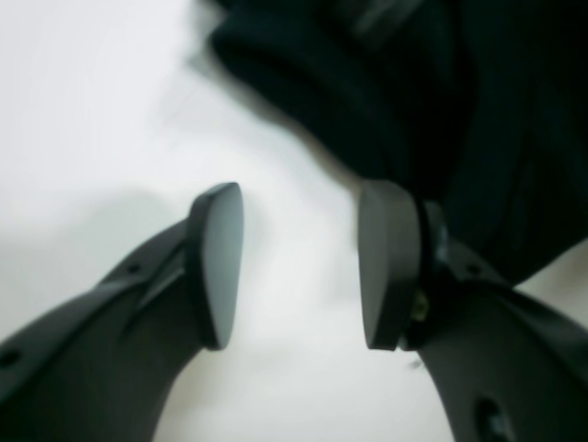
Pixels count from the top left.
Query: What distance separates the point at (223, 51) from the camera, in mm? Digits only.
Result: 166
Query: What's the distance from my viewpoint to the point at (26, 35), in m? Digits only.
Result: 0.169
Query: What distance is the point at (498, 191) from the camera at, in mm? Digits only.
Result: 166
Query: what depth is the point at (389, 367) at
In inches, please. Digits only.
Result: 7.0
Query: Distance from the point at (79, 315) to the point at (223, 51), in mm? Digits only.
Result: 131
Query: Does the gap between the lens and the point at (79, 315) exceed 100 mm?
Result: No
